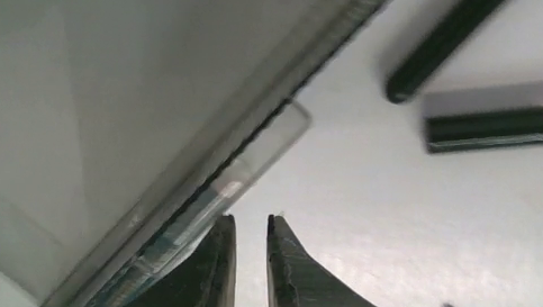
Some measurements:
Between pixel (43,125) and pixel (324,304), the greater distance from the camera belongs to pixel (43,125).
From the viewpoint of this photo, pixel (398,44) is 16.6 centimeters away.
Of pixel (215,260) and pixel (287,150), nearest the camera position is pixel (215,260).
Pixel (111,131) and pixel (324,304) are 12.8 centimeters apart.
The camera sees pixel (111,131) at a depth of 18.1 centimeters.
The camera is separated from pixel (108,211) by 19.2 centimeters.
